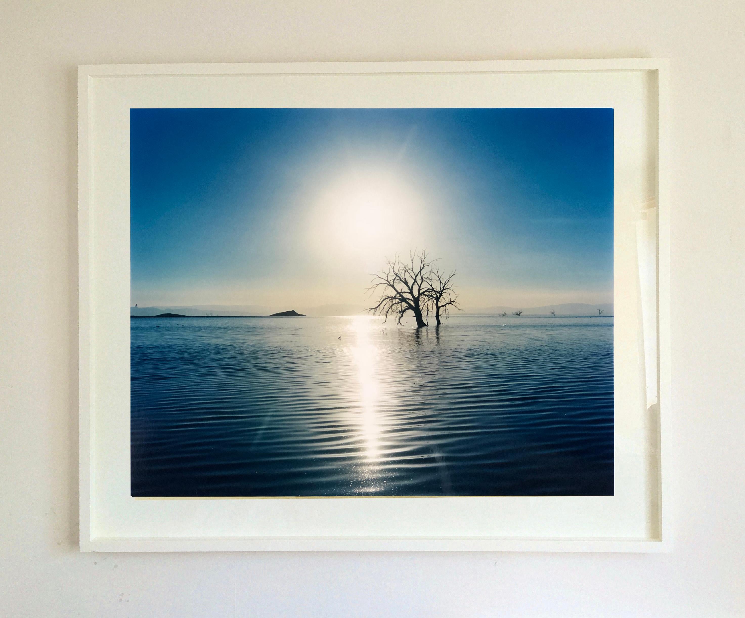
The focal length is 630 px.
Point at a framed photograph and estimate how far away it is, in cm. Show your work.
Pixel: (374, 305)
Edges: (83, 305), (664, 305)
Apparent size = 664 − 83 = 581 px
Actual size ≈ 63.1 cm
Depth = focal length × actual size / apparent size = 630 × 63.1 / 581 = 68.4 cm
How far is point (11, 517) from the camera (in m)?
0.684
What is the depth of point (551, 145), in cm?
68.5
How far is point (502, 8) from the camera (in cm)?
68.7
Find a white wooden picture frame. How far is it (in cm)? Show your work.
Pixel: (382, 514)
Edges: (83, 313), (668, 322)
Apparent size = √((668 − 83)² + (322 − 313)²) = 585 px
Actual size ≈ 63.4 cm
Depth = focal length × actual size / apparent size = 630 × 63.4 / 585 = 68.3 cm
